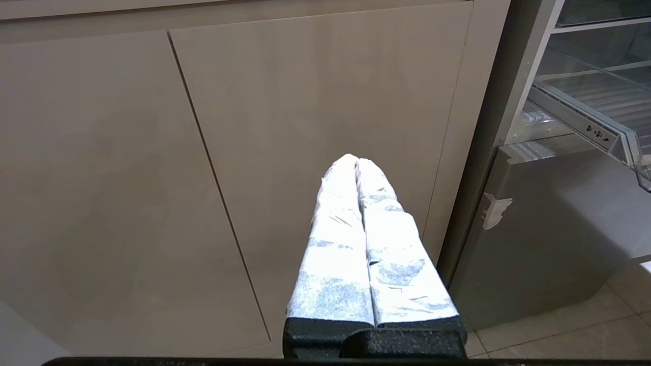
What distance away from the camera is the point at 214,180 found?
606 millimetres

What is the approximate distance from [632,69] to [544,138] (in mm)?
212

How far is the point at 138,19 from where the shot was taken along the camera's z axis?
1.400 ft

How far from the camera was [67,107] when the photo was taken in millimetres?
471

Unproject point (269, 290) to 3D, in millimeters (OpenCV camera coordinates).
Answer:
(-144, 265, 860)

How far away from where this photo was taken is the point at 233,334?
38.03 inches

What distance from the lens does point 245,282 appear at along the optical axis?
819 mm

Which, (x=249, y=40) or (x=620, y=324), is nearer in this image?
(x=249, y=40)

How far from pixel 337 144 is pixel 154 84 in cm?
31.1

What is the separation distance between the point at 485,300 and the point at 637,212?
0.438 m

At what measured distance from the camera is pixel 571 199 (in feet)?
2.402

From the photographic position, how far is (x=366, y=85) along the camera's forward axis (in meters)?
0.551

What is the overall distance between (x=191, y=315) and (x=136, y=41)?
2.236 feet

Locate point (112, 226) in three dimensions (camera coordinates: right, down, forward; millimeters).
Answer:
(-400, 72, 620)

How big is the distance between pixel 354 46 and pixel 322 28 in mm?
57

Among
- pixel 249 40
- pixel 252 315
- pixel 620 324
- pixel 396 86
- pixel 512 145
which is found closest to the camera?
pixel 249 40

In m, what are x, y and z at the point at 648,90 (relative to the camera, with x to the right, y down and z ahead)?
(0.673, -0.204, 0.682)

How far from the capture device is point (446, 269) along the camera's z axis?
928 mm

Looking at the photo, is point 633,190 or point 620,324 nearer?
point 633,190

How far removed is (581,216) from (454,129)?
0.428 meters

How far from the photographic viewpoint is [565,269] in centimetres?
95.1

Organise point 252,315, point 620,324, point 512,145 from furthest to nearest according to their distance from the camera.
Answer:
point 620,324
point 252,315
point 512,145

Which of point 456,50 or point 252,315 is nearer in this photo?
point 456,50
